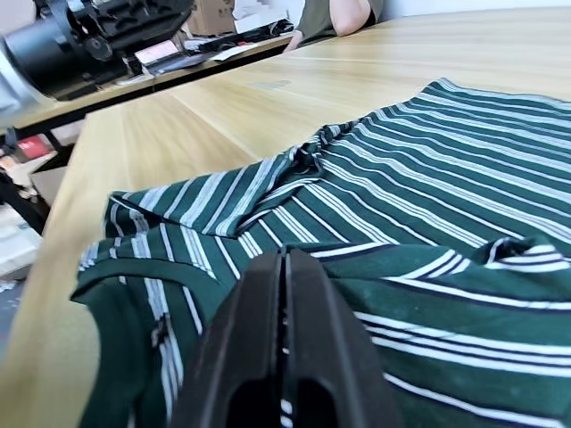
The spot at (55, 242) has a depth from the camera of 261 mm.
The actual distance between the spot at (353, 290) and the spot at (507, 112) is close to 237 mm.
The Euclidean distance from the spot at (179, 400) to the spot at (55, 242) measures 287 mm.
